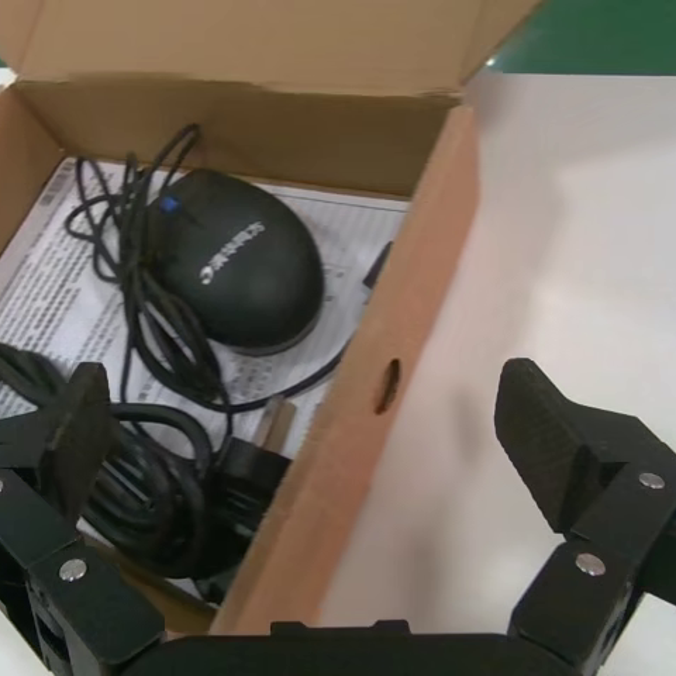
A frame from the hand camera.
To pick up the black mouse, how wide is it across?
Probably around 5.0 centimeters.

